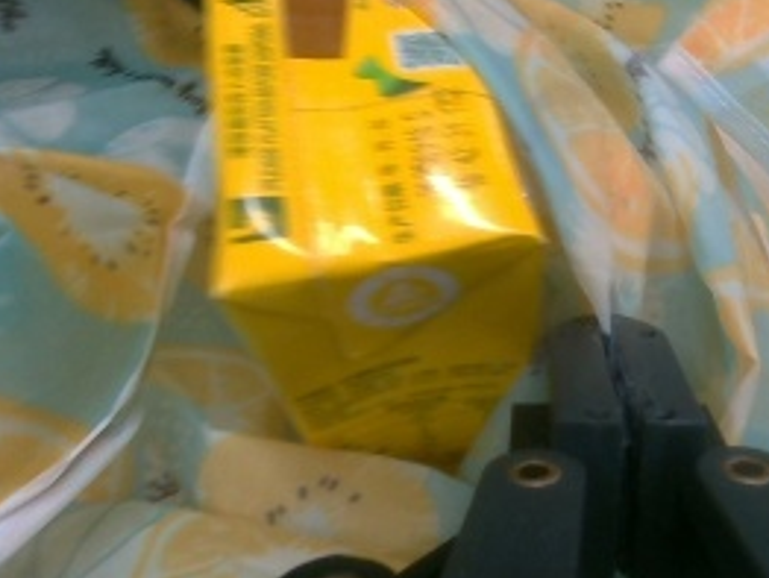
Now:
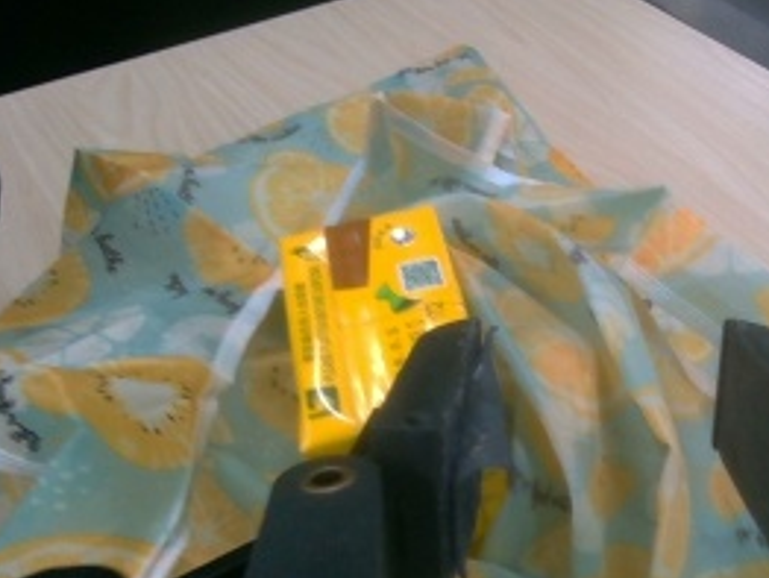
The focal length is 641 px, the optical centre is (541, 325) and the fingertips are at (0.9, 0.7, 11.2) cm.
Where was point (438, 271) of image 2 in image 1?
[453, 47]
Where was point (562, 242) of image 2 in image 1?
[613, 46]
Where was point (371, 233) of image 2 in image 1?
out of view
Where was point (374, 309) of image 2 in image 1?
[352, 91]
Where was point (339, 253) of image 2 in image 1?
[302, 10]
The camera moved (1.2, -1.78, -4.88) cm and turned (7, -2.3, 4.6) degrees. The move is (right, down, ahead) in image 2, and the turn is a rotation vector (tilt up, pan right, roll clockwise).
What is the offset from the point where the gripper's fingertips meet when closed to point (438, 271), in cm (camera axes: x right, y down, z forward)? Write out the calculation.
In image 1: (453, 47)
Lens distortion: small
Corrected for the turn = (453, 47) rotated by (-7, 2.3, -4.6) degrees = (464, 143)
Shift in y = 143 - 271 = -128 px
Pixels from centre = 143 - 325 = -182 px
Depth = (focal length * move down - pixels from centre * move ahead) / shift = (641 * (-1.78) - (-182) * (-4.88)) / (-128) = (-1140.98 - 888.16) / (-128) = -2029.14 / (-128) = 15.9 cm
Right of the camera = (x - centre x) * depth / focal length = (438 - 541) * 15.9 / 641 = -2.6 cm
Down from the camera = (y - centre y) * depth / focal length = (271 - 325) * 15.9 / 641 = -1.3 cm
Offset = (right, down, depth) - fingertips = (-2.6, -1.3, 15.9) - (0.9, 0.7, 11.2) = (-3.5, -2.0, 4.7) cm
If I closed now, would that point be between the fingertips? no
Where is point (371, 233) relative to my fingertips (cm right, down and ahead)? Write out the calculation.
In image 1: out of view, so can't triangulate
Depth by eye ≈ 16.6 cm
Right of the camera = (x - centre x) * depth / focal length = (371 - 541) * 16.6 / 641 = -4.4 cm
Down from the camera = (y - centre y) * depth / focal length = (233 - 325) * 16.6 / 641 = -2.4 cm
Offset = (right, down, depth) - fingertips = (-4.4, -2.4, 16.6) - (0.9, 0.7, 11.2) = (-5.3, -3.1, 5.4) cm
If I closed now, would that point be between the fingertips? no
